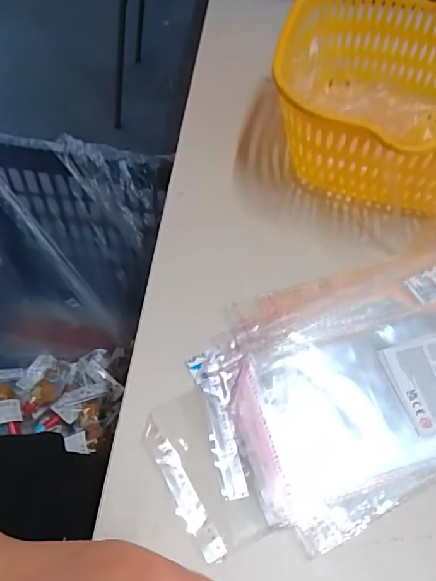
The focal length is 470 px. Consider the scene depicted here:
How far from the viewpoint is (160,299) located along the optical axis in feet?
1.10

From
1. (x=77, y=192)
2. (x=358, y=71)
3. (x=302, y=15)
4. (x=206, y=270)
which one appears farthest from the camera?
(x=77, y=192)

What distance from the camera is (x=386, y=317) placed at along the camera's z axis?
0.32m

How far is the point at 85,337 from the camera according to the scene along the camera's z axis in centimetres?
108.1

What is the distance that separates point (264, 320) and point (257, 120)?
0.743 ft

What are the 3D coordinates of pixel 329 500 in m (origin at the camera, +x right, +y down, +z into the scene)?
(0.063, 0.119, 0.245)

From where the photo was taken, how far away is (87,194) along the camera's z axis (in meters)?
0.97

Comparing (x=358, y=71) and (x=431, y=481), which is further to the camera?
(x=358, y=71)

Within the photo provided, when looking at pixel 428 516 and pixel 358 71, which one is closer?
pixel 428 516

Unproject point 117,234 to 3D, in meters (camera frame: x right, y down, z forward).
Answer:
(-0.210, -0.104, 1.029)

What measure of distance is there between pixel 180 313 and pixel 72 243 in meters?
0.81

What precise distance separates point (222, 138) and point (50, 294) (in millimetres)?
711

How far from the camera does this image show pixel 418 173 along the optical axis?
35.1 centimetres

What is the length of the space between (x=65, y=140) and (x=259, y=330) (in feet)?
2.50

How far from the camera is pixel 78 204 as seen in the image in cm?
101.0

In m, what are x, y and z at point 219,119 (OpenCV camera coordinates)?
(0.002, -0.148, 0.472)

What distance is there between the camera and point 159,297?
0.34 metres

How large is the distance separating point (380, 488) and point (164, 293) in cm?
19.3

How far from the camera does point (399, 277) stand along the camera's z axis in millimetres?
345

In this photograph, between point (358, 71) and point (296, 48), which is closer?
point (296, 48)

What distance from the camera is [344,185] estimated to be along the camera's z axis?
38.6 centimetres

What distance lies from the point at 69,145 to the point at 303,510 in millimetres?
862

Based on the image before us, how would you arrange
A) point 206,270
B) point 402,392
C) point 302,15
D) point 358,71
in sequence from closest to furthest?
1. point 402,392
2. point 206,270
3. point 302,15
4. point 358,71
